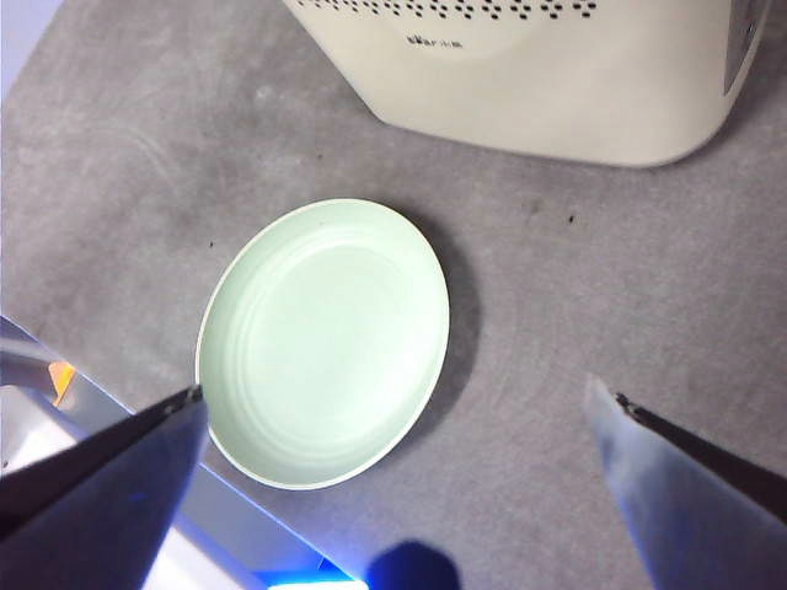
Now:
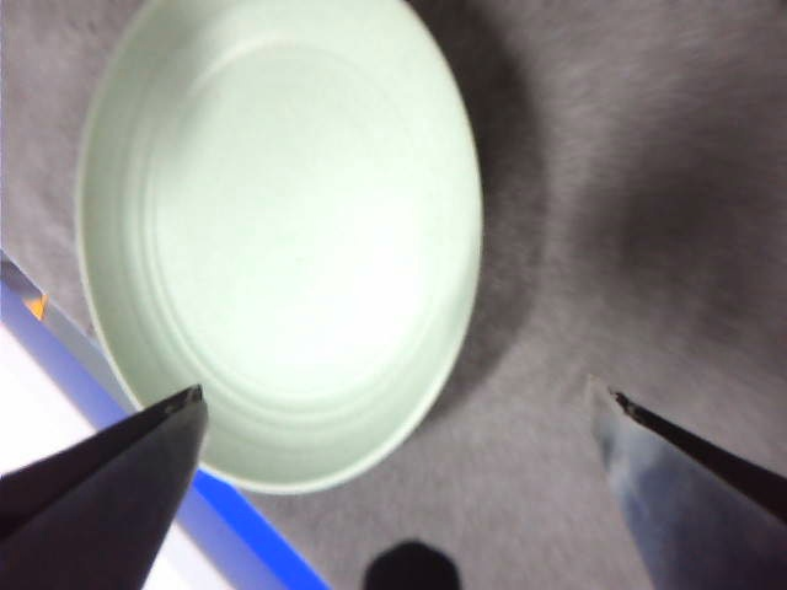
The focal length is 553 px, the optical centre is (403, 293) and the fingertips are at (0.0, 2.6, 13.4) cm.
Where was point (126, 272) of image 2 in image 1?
[223, 377]
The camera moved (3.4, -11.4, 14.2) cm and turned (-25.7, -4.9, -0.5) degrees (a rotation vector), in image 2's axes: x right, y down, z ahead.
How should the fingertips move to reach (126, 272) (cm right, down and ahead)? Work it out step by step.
Match in image 1: (223, 377)
Lens distortion: small
Without the rotation = (223, 377) rotated by (25.7, 4.9, 0.5) degrees = (270, 123)
Parallax in y = 123 - 272 = -149 px
Pixels from centre = 123 - 293 = -170 px
Depth = (focal length · move down - pixels from centre · move ahead) / parallax = (553 · (-11.4) - (-170) · 14.2) / (-149) = (-6304.2 - (-2414)) / (-149) = -3890.2 / (-149) = 26.1 cm
Right of the camera = (x - centre x) · depth / focal length = (126 - 403) · 26.1 / 553 = -13.1 cm
Down from the camera = (y - centre y) · depth / focal length = (272 - 293) · 26.1 / 553 = -1.0 cm
From the fingertips = (right, down, depth) - fingertips = (-13.1, -1.0, 26.1) - (0.0, 2.6, 13.4) = (-13.1, -3.6, 12.7) cm
Between the fingers? no
